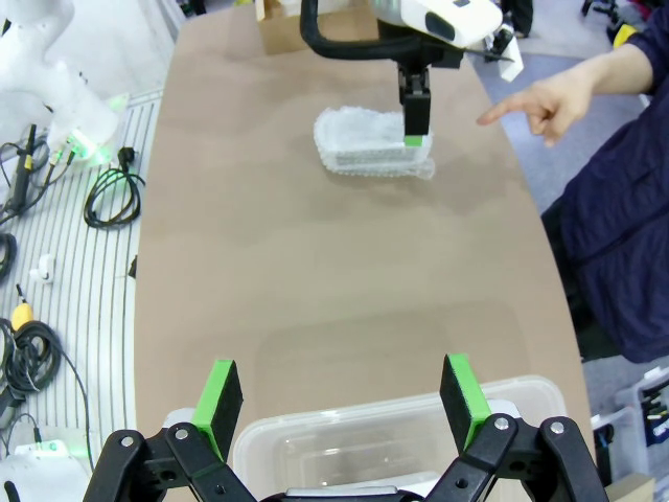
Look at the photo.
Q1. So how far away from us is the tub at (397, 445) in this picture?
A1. 412 millimeters

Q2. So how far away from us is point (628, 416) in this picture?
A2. 1043 millimeters

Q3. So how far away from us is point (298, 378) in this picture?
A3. 445 millimeters

